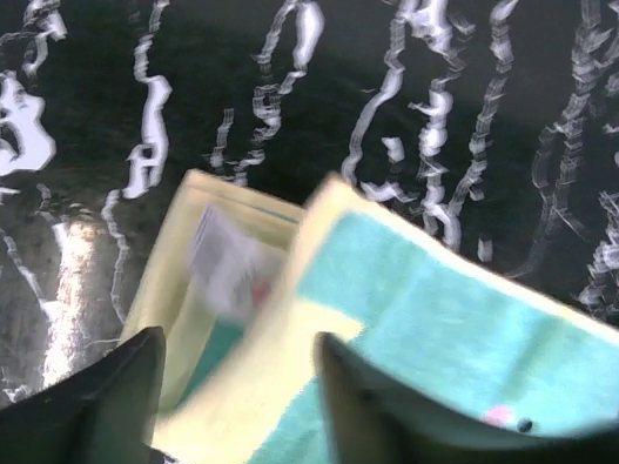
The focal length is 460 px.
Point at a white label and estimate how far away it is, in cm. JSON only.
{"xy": [234, 267], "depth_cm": 19.2}
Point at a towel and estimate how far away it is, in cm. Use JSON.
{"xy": [482, 343], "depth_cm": 21.4}
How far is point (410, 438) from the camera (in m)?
0.069
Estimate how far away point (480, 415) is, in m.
0.220
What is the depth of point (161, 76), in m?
0.194
